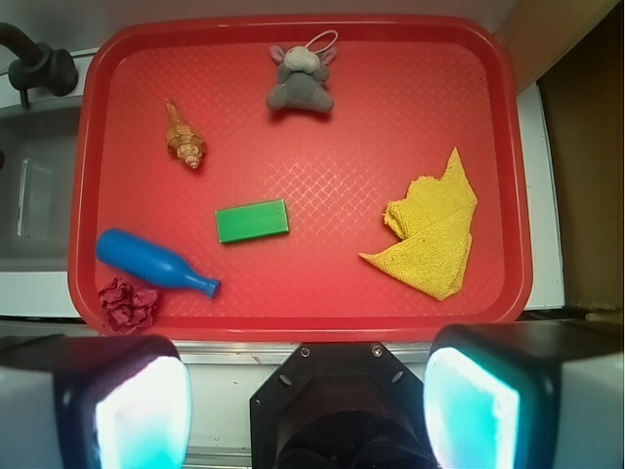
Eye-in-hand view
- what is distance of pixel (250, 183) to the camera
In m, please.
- 0.297 metres.
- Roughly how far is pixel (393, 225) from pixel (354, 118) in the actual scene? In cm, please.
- 10.7 centimetres.
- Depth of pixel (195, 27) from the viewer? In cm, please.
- 30.3 centimetres.
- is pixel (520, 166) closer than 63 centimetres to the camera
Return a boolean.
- True
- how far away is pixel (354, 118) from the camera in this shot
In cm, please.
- 30.0 centimetres.
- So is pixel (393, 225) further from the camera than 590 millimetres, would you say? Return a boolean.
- False
